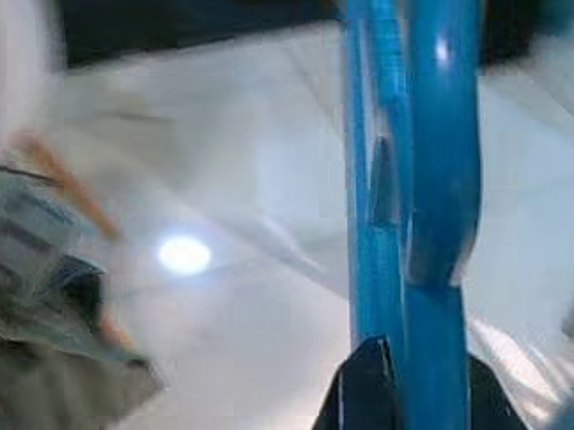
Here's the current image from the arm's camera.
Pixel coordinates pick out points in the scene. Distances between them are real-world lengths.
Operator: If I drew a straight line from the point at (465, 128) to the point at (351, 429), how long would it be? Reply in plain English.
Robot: About 0.036 meters.
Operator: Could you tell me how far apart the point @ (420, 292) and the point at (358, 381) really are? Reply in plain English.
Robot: About 0.020 meters.
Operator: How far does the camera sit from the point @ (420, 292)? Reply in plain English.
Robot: 0.071 meters.
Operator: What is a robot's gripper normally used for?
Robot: It is used to grasp, hold and move objects.
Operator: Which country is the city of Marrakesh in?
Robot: Morocco
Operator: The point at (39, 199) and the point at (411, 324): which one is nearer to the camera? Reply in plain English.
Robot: That would be the point at (411, 324).
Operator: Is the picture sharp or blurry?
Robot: Blurry
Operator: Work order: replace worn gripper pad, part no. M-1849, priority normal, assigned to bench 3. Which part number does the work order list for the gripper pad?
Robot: M-1849
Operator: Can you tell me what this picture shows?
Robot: A blurry close-up of a shiny blue upright object in front of a pale surface with a bright spot of light, with some greyish items at the left edge.
